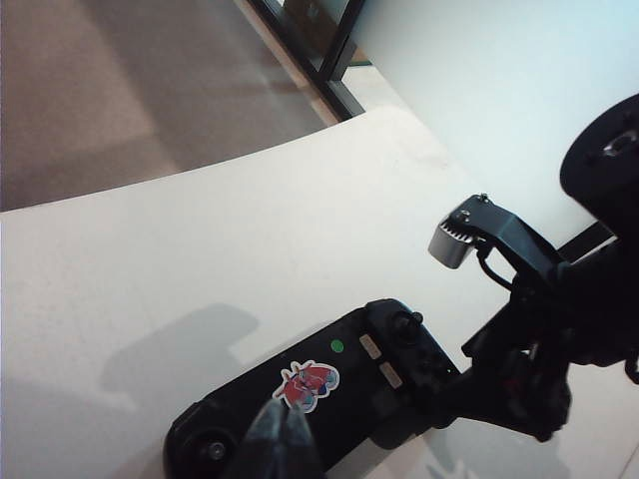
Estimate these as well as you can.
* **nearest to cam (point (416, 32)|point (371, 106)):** point (416, 32)
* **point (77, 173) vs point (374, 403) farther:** point (77, 173)
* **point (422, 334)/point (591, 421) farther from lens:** point (591, 421)
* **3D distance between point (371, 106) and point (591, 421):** 167 cm
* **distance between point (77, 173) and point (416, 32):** 111 cm
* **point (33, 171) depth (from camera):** 121 cm
